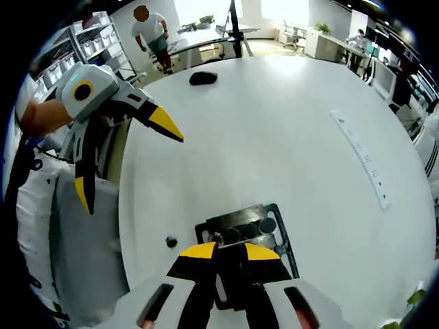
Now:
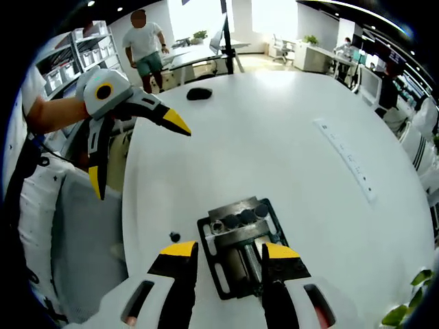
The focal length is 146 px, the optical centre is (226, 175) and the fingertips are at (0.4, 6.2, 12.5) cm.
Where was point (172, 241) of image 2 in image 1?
[168, 246]
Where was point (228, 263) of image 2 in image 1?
[227, 274]
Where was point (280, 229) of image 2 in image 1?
[287, 239]
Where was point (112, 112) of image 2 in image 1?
[98, 111]
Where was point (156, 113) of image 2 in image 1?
[142, 113]
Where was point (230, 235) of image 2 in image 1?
[230, 248]
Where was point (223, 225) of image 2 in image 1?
[223, 238]
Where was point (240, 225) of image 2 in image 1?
[242, 239]
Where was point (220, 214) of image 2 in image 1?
[220, 224]
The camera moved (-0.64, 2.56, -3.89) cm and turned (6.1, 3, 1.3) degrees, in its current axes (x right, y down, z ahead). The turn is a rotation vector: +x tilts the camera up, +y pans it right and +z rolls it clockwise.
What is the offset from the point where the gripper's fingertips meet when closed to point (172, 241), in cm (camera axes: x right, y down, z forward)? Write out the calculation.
Match in image 1: (168, 246)
Lens distortion: too large to triangulate
Estimated depth ≈ 22.8 cm
Right of the camera ≈ -9.5 cm
Down from the camera ≈ 11.6 cm
From the fingertips = (right, down, depth) − fingertips = (-9.5, 11.6, 22.8) − (0.4, 6.2, 12.5) = (-9.9, 5.4, 10.3) cm
Would the fingertips close on that exact spot? no
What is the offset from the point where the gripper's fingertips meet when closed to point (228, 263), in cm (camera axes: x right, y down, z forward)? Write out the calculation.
Match in image 1: (227, 274)
Lens distortion: too large to triangulate
Estimated depth ≈ 19.2 cm
Right of the camera ≈ 0.2 cm
Down from the camera ≈ 13.2 cm
From the fingertips = (right, down, depth) − fingertips = (0.2, 13.2, 19.2) − (0.4, 6.2, 12.5) = (-0.2, 7.0, 6.7) cm
Would the fingertips close on that exact spot? no
